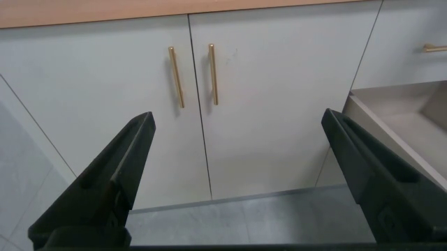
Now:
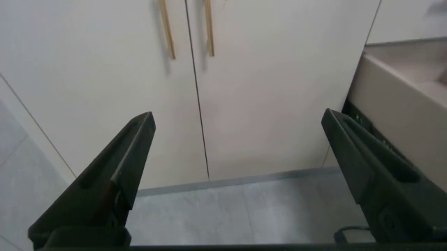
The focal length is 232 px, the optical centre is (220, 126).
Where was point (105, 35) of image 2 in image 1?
[124, 89]
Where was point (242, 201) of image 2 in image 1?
[241, 216]
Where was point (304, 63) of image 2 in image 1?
[297, 104]
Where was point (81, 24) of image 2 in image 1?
[104, 81]
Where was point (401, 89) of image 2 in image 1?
[380, 132]
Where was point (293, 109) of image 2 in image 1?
[288, 140]
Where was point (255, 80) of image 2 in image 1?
[253, 118]
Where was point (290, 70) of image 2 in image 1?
[284, 110]
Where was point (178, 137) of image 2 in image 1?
[184, 165]
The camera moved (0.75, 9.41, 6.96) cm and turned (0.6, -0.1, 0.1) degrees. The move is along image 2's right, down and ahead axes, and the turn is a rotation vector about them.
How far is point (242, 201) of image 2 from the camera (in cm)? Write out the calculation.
Same point in image 1: (241, 216)
Lens distortion: small
Corrected for the turn = (241, 216) rotated by (-0.6, 0.1, -0.1) degrees = (242, 219)
Shift in y = 219 - 201 = 18 px
Pixels from centre = 219 - 126 = 93 px
Depth = (focal length * move down - pixels from centre * move ahead) / shift = (232 * 9.41 - 93 * 6.96) / 18 = (2183.12 - 647.28) / 18 = 1535.84 / 18 = 85.3 cm
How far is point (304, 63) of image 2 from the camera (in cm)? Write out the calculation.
Same point in image 1: (297, 104)
Lens distortion: small
Corrected for the turn = (297, 104) rotated by (-0.6, 0.1, -0.1) degrees = (297, 106)
Shift in y = 106 - 63 = 43 px
Pixels from centre = 106 - 126 = -20 px
Depth = (focal length * move down - pixels from centre * move ahead) / shift = (232 * 9.41 - (-20) * 6.96) / 43 = (2183.12 - (-139.2)) / 43 = 2322.32 / 43 = 54.0 cm
